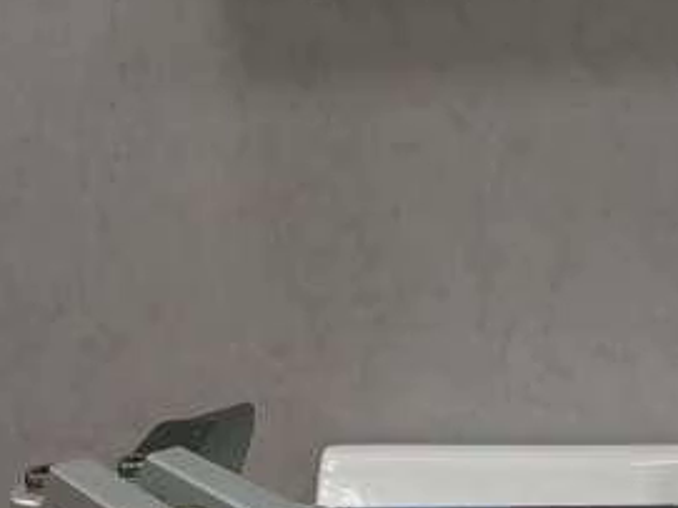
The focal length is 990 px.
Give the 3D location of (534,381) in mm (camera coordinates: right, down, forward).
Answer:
(128, 83, 642)

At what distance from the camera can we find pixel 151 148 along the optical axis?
25.47 inches

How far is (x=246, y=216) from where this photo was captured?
2.122 feet

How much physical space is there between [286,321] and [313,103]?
14.3cm

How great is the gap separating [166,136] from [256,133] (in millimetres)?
58

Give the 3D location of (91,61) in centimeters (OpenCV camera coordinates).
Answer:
(-15.6, -12.4, 64.2)

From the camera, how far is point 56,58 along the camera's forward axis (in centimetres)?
64.5

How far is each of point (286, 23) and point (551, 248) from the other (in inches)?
8.63

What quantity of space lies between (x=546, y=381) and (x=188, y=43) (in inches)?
12.41

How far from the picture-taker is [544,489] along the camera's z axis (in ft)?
2.012

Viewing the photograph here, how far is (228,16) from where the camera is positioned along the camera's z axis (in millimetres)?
622

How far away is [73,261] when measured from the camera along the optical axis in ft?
2.200

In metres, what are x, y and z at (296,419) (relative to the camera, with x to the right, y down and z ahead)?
(-0.026, 0.109, 0.671)

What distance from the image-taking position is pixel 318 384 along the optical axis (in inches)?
26.12

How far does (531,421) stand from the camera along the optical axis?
0.648 m

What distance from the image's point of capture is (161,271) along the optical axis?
0.663 metres
